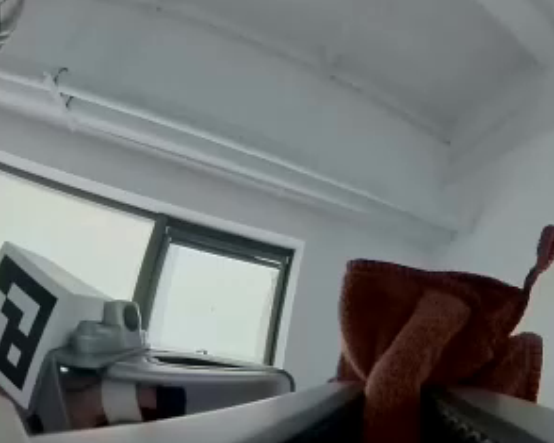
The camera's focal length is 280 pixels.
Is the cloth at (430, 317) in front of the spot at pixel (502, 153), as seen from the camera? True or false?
True.
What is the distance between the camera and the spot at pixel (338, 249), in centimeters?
193.0cm from the camera.
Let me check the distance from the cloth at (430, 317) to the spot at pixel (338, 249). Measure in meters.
Somewhere around 1.880m.
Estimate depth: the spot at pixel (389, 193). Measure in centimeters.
Close to 172.7cm.
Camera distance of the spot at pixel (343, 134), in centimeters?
212.0cm from the camera.
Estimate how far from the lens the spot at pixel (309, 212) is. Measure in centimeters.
200.0cm.
